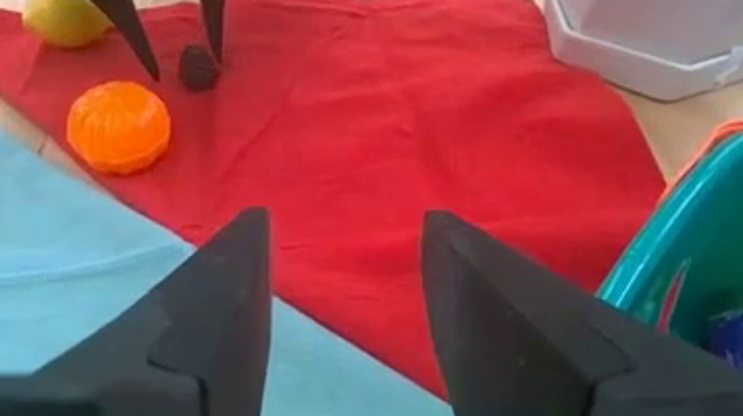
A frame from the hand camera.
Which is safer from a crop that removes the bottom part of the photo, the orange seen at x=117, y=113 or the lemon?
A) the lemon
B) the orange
A

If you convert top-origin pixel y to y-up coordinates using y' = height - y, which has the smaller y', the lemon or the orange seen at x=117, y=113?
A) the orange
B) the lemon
A

